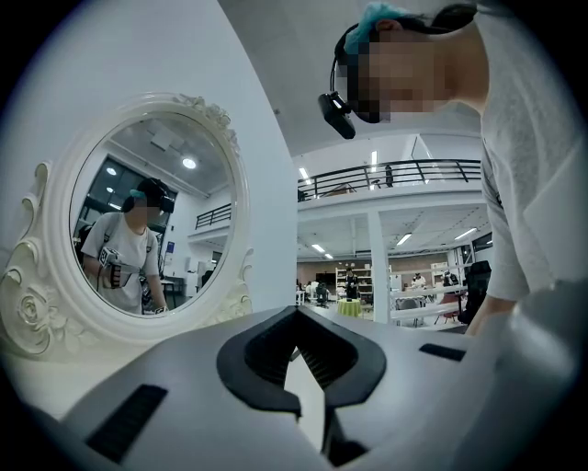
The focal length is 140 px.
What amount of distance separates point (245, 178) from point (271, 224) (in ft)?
0.863

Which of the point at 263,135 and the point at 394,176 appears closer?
the point at 263,135

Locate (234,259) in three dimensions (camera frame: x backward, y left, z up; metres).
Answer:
(-0.432, 0.196, -0.076)

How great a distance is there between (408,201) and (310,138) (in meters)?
3.402

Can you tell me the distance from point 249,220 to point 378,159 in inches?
211.70

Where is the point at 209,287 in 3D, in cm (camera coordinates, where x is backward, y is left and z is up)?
(-34.5, 24.3, -14.4)

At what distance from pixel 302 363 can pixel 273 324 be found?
20.33 inches

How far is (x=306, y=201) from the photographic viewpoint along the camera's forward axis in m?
3.279

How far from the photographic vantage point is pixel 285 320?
87mm

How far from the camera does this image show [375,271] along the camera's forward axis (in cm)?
227.4

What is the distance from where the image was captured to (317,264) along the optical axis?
6.672 m

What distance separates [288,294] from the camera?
0.810 metres

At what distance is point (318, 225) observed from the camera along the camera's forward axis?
3589 mm

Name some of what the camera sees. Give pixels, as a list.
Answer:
- oval mirror [148, 222]

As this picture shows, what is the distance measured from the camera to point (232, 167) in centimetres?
45.4

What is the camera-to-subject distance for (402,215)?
274.8cm

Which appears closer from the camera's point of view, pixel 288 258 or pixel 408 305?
pixel 288 258

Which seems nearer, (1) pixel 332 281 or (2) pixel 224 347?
(2) pixel 224 347
